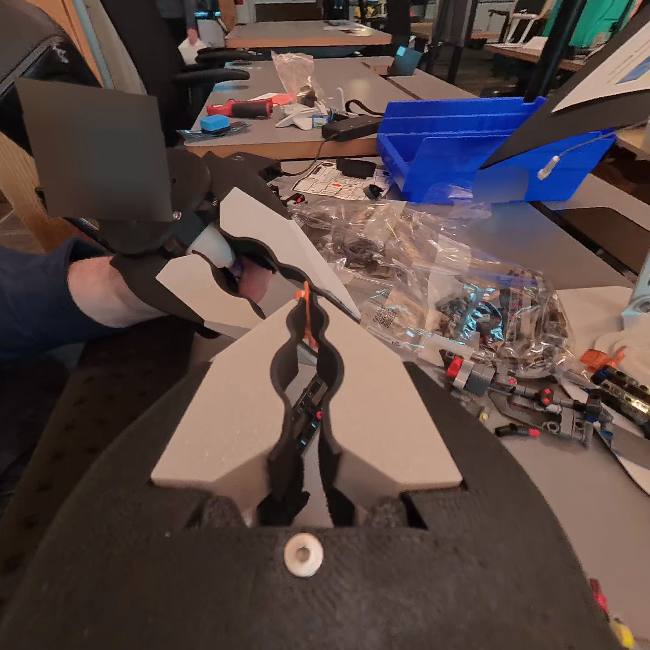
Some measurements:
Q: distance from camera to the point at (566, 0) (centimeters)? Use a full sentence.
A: The range from the camera to the point at (566, 0) is 78.0 cm.
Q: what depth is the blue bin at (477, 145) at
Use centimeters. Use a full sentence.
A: From the look of it, the blue bin at (477, 145) is 46.6 cm from the camera.
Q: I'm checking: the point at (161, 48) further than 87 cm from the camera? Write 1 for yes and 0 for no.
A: 1
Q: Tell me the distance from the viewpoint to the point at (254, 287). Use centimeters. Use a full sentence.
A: The depth of the point at (254, 287) is 23.7 cm.
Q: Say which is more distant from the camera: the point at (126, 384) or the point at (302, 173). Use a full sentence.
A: Between the point at (126, 384) and the point at (302, 173), the more distant from the lens is the point at (302, 173).
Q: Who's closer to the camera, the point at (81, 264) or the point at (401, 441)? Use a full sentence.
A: Between the point at (81, 264) and the point at (401, 441), the one more in the foreground is the point at (401, 441).
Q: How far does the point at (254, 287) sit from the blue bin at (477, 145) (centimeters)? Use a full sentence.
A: The segment joining the blue bin at (477, 145) and the point at (254, 287) has a length of 41.2 cm.
